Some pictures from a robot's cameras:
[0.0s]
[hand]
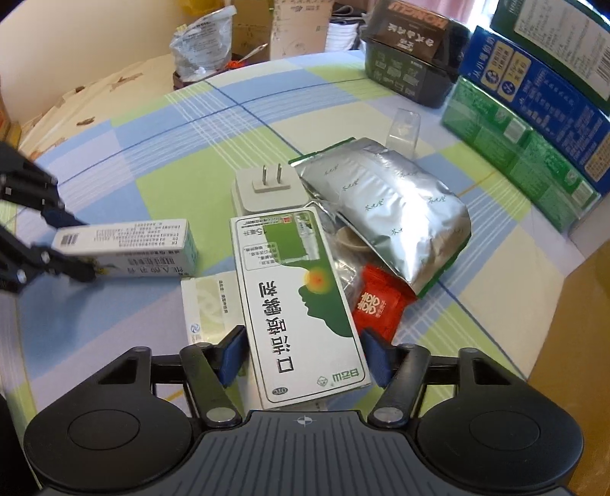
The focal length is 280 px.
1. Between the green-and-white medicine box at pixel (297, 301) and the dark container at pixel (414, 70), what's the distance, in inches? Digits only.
17.4
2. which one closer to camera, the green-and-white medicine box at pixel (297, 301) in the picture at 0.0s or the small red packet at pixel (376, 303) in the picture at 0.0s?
green-and-white medicine box
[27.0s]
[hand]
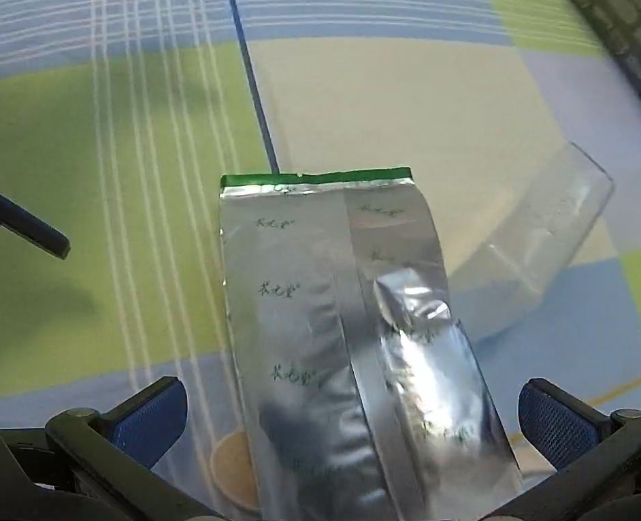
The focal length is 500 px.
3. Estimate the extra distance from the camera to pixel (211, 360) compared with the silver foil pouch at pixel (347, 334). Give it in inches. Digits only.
1.5
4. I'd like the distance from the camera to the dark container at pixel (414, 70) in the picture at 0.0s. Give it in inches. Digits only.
14.2
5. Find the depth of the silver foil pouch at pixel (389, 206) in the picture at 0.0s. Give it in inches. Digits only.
8.1
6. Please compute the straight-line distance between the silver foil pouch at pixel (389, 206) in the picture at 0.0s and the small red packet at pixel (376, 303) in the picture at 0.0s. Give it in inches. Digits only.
2.9
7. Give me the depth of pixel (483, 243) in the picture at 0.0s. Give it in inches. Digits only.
10.4
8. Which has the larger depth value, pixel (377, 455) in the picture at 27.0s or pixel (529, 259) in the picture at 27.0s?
pixel (529, 259) in the picture at 27.0s
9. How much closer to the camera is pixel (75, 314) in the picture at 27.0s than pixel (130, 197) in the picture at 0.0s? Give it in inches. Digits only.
2.9
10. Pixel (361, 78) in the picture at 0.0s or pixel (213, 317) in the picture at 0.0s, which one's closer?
pixel (213, 317) in the picture at 0.0s
